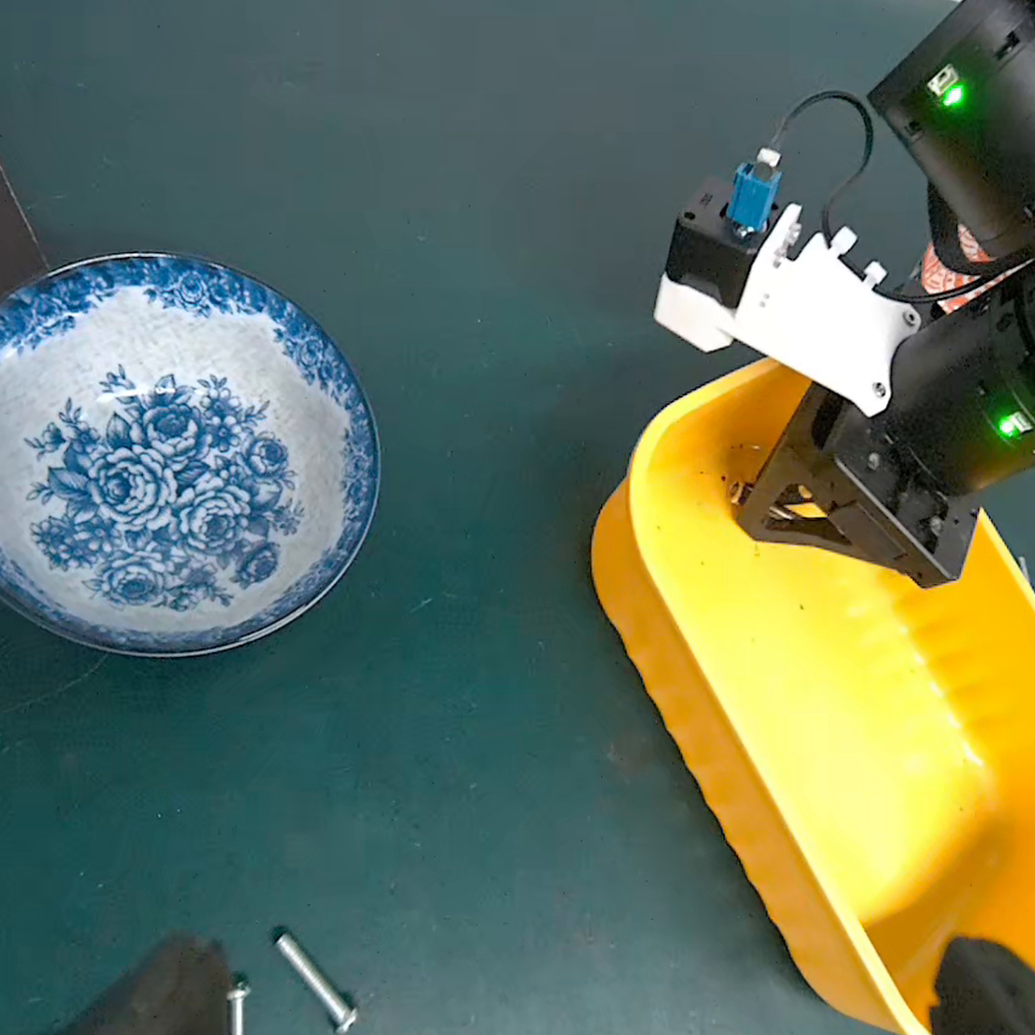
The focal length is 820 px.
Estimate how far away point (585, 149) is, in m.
0.42
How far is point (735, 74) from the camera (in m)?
0.49
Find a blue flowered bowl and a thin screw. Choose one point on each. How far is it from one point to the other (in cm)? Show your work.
Blue flowered bowl: pixel (154, 435), depth ≈ 27.2 cm
Thin screw: pixel (284, 939), depth ≈ 25.0 cm
Offset in the image plane ≈ 15.6 cm
Depth offset = 27.2 − 25.0 = 2.2 cm
Distance = √(offset in the image plane² + depth offset²) = √(15.6² + 2.2²) = 15.8 cm
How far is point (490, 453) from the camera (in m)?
0.34
